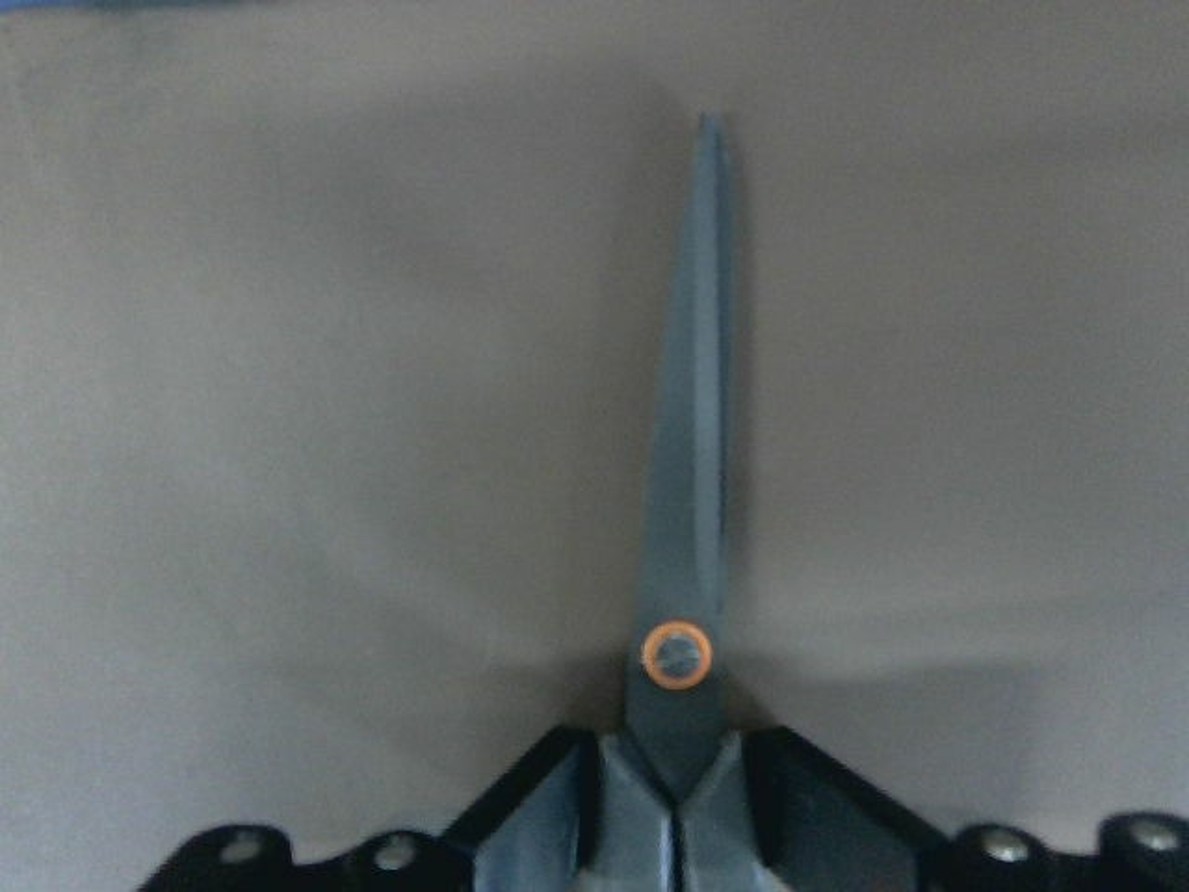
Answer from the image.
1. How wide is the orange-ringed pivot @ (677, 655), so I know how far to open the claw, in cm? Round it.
~1cm
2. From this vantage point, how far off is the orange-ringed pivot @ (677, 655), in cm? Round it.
~13cm
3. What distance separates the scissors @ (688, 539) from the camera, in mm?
~130mm
